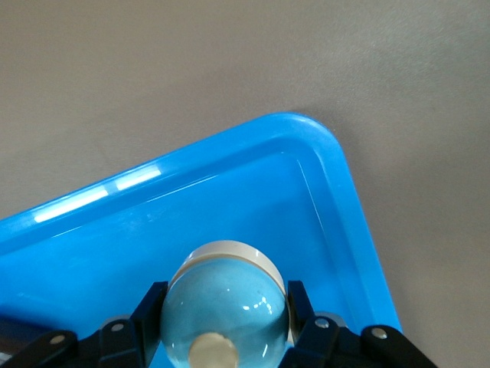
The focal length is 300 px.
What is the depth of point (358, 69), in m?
0.189
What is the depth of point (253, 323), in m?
0.118
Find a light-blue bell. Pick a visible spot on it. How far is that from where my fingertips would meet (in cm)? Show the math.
Where the fingertips would meet: pixel (227, 293), depth: about 16.4 cm
Light-blue bell: pixel (227, 307), depth: about 11.8 cm
Ahead = object depth - fingertip depth = 11.8 - 16.4 = -4.6 cm
Right of the fingertips: about 0.3 cm
Down from the fingertips: about -1.1 cm
Total distance = sqrt(ahead^2 + right^2 + down^2) = sqrt((-4.6)^2 + 0.3^2 + (-1.1)^2) = 4.7 cm
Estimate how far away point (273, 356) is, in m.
0.122
